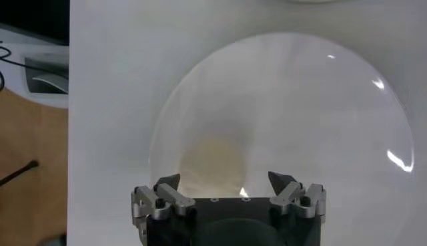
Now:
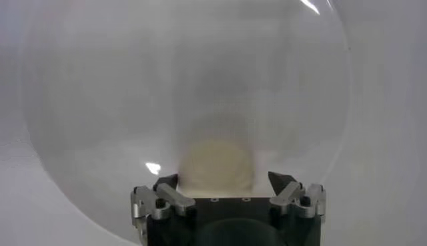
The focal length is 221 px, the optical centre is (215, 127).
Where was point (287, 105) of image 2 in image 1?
[350, 184]
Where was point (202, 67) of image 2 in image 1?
[283, 145]
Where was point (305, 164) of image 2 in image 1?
[361, 237]
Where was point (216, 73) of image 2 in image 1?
[294, 150]
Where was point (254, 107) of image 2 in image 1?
[322, 182]
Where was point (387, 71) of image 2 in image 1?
out of view
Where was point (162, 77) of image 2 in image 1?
[250, 149]
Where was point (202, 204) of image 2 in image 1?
on the gripper
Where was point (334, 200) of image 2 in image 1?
out of view
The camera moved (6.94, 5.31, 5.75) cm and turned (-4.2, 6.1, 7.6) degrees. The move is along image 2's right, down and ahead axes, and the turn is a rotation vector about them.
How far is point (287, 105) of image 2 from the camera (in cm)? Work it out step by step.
Match in image 1: (350, 184)
Lens distortion: small
With the camera's turn undone = (350, 184) rotated by (4.2, -6.1, -7.6) degrees = (323, 149)
Disparity in y = 149 - 105 = 44 px
Pixels from centre = 149 - 127 = 22 px
Depth = (focal length · move down - pixels from centre · move ahead) / disparity = (221 · 5.31 - 22 · 5.75) / 44 = (1173.51 - 126.5) / 44 = 1047.01 / 44 = 23.8 cm
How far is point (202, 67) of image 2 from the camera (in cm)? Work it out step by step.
Match in image 1: (283, 145)
Lens distortion: small
With the camera's turn undone = (283, 145) rotated by (4.2, -6.1, -7.6) degrees = (259, 121)
Disparity in x = 259 - 202 = 57 px
Pixels from centre = 259 - 215 = 44 px
Depth = (focal length · move right - pixels from centre · move ahead) / disparity = (221 · 6.94 - 44 · 5.75) / 57 = (1533.74 - 253) / 57 = 1280.74 / 57 = 22.5 cm
